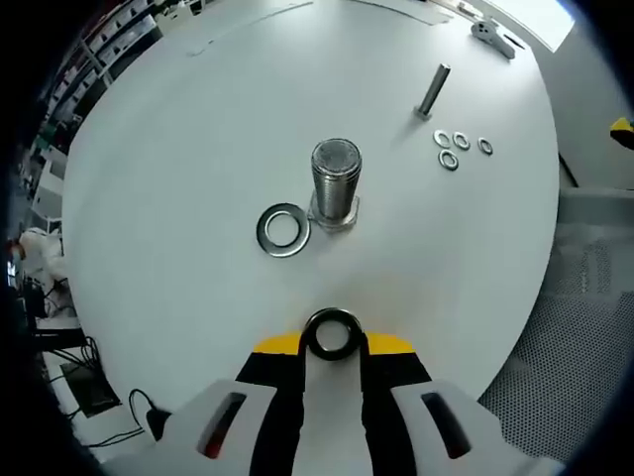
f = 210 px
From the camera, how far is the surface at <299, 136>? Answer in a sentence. The distance between the lens and the surface at <299, 136> is 151 mm.
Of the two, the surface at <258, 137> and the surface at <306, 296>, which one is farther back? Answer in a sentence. Of the surface at <258, 137> and the surface at <306, 296>, the one with the larger depth is the surface at <258, 137>.
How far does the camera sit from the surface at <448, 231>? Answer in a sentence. The range from the camera to the surface at <448, 231> is 137 mm.
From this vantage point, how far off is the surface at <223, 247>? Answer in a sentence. The range from the camera to the surface at <223, 247> is 136 mm.
